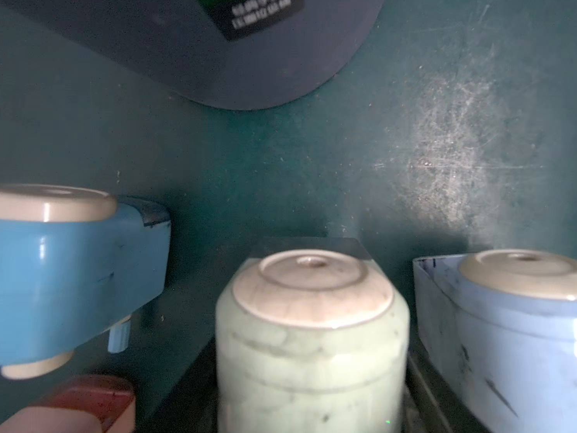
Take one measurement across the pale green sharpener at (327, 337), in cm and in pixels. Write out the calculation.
Actual span ≈ 4.9 cm
Edges: (216, 337), (408, 337)
Span in pixels = 408 − 216 = 192 px
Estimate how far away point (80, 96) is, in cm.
18.3
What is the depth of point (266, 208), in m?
0.176
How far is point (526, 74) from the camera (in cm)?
16.2
